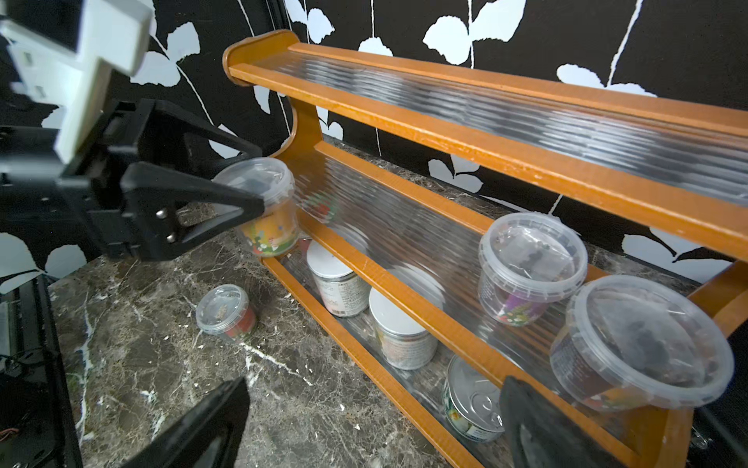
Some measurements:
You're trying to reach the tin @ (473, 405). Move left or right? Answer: Right
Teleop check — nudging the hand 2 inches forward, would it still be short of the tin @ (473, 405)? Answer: Yep
